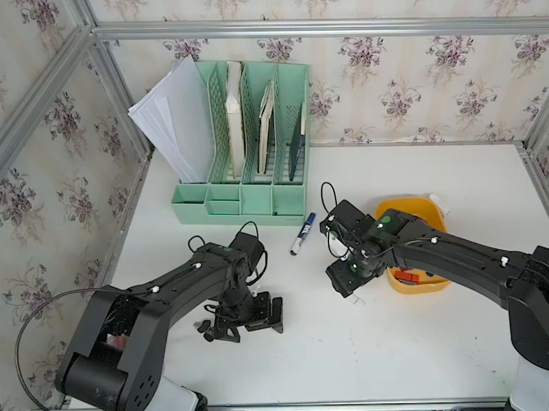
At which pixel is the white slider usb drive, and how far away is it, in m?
(322, 342), 0.859 m
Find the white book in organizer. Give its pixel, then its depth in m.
(235, 100), 0.945 m
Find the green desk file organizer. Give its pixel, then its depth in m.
(257, 175), 1.150 m
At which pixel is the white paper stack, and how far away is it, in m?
(176, 115), 0.971 m
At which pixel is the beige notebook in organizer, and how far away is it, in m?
(267, 103), 1.030 m
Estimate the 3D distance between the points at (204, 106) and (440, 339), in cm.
79.2
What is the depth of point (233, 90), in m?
0.965
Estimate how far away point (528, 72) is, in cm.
110.2
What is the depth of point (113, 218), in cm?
109.7
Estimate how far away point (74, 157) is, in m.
0.933
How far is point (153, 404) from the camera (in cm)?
52.6
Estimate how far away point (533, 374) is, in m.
0.564
